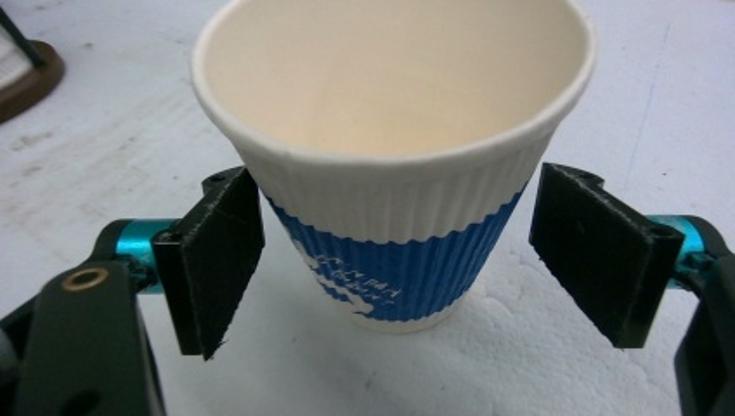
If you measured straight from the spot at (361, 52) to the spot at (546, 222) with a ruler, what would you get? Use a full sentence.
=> From the spot at (361, 52) to the spot at (546, 222) it is 6.8 cm.
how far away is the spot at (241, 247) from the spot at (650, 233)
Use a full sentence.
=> The straight-line distance between the spot at (650, 233) and the spot at (241, 247) is 8.7 cm.
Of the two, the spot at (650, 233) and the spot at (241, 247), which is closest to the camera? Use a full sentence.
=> Comparing how far the spot at (650, 233) and the spot at (241, 247) are from the camera, the nearer is the spot at (650, 233).
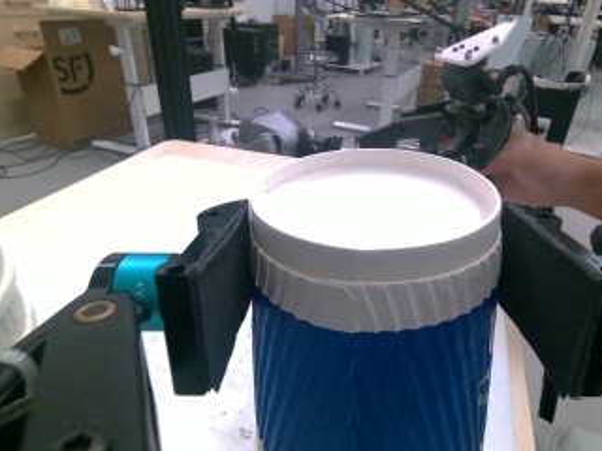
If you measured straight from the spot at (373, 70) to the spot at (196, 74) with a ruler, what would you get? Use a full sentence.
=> From the spot at (373, 70) to the spot at (196, 74) it is 304.8 cm.
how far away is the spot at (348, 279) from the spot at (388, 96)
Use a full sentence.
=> The straight-line distance between the spot at (388, 96) and the spot at (348, 279) is 287.6 cm.
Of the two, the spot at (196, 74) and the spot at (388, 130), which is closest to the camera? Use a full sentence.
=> Comparing how far the spot at (196, 74) and the spot at (388, 130) are from the camera, the nearer is the spot at (388, 130).
